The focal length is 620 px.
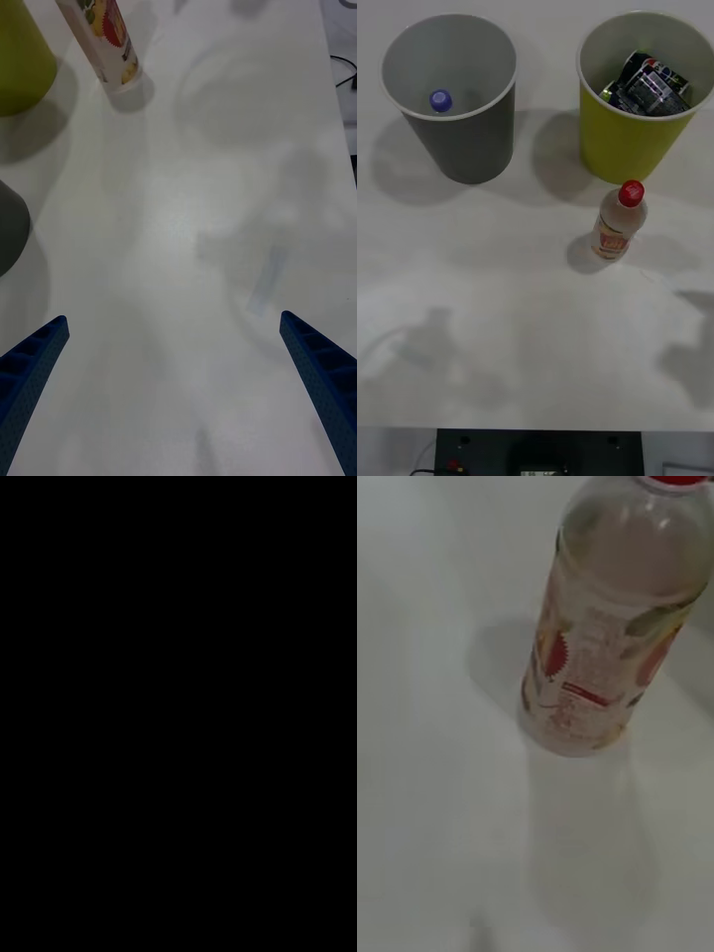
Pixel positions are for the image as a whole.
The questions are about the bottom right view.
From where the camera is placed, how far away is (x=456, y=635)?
0.406m

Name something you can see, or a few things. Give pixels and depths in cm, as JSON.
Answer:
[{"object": "plastic bottle", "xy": [617, 613], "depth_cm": 26.1}]

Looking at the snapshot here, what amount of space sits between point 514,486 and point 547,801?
0.265 m

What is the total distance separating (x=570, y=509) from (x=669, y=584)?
0.166 ft

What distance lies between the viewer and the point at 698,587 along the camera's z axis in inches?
10.19

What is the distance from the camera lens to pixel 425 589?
42.1 centimetres

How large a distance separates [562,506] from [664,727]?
20.0cm

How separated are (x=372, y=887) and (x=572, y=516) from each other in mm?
207

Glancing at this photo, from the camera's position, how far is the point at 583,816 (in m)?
0.358

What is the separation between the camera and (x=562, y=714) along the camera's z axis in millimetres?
341

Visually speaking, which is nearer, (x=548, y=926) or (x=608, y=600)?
(x=608, y=600)

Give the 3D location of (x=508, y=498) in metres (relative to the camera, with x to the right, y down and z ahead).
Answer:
(-0.022, -0.166, 0.479)

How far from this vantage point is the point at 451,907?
0.316 meters

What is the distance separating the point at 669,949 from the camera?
328 mm

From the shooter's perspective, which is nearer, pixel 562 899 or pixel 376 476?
pixel 562 899

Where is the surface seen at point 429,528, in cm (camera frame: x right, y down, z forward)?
(-7.8, -13.6, 45.0)

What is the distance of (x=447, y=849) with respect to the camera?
332 mm
